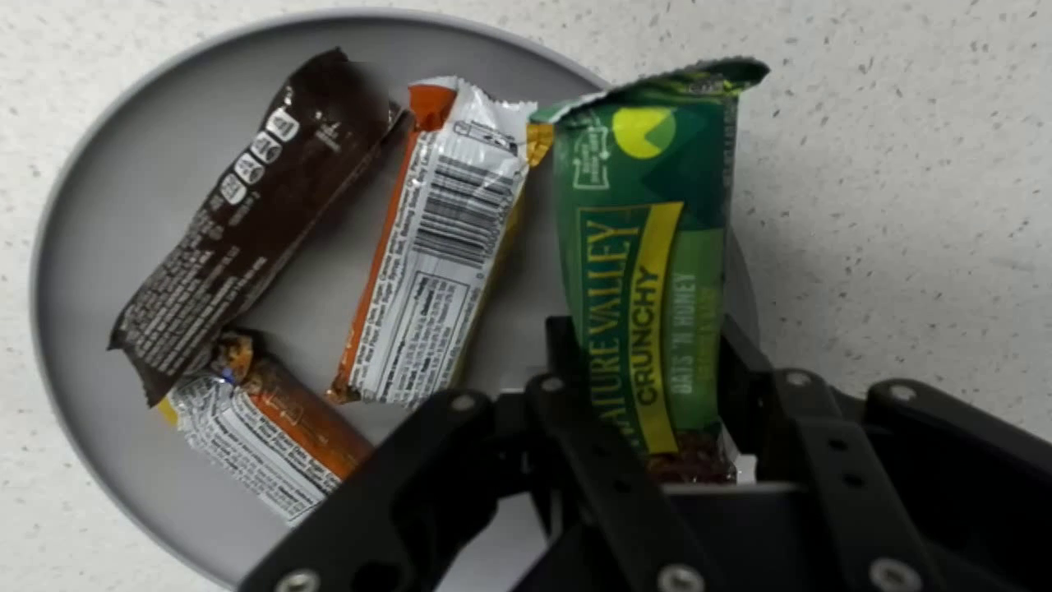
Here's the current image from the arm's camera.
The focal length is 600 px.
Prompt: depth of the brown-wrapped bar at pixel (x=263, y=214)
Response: The camera is 0.183 m from the brown-wrapped bar at pixel (x=263, y=214).

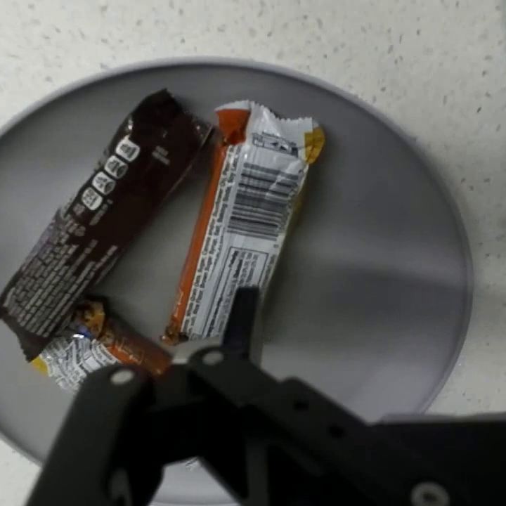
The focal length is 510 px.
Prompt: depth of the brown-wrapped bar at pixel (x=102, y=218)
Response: The camera is 0.209 m from the brown-wrapped bar at pixel (x=102, y=218).

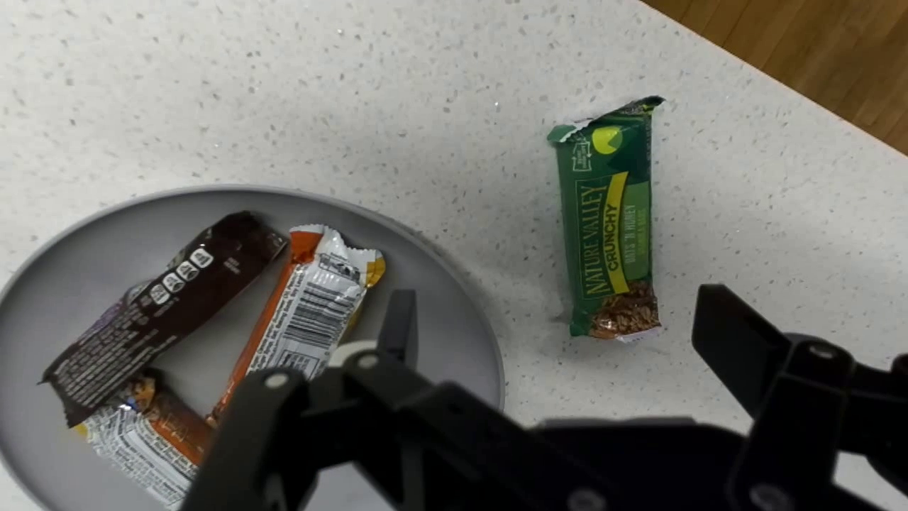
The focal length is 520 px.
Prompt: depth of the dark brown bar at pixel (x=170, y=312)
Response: The camera is 0.230 m from the dark brown bar at pixel (x=170, y=312).

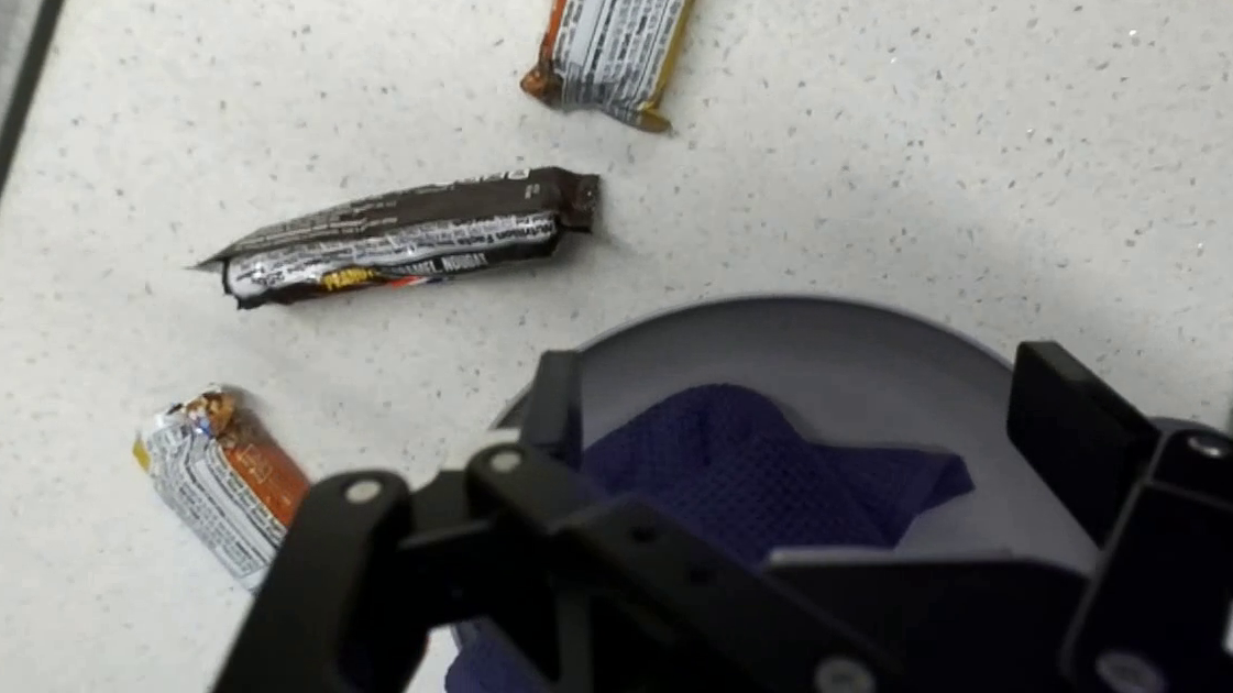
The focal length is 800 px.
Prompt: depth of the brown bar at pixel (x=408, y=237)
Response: The camera is 0.266 m from the brown bar at pixel (x=408, y=237).

